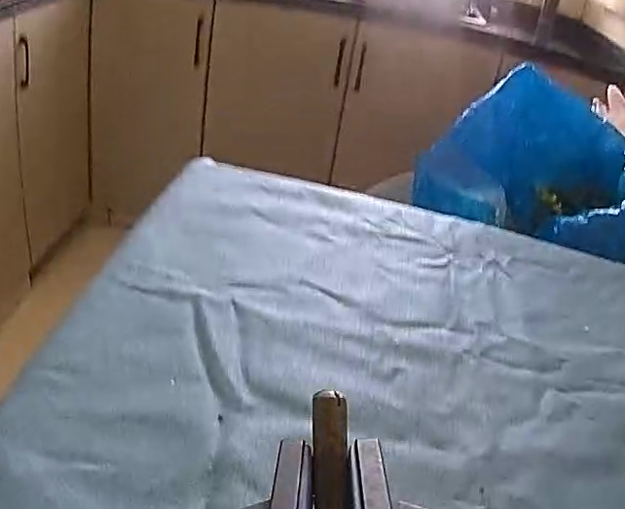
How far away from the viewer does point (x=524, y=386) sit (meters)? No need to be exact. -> 0.43
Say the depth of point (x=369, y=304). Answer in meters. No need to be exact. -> 0.49
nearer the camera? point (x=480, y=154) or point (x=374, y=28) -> point (x=480, y=154)
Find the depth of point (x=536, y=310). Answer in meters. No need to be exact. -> 0.52
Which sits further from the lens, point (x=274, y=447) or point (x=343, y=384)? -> point (x=343, y=384)
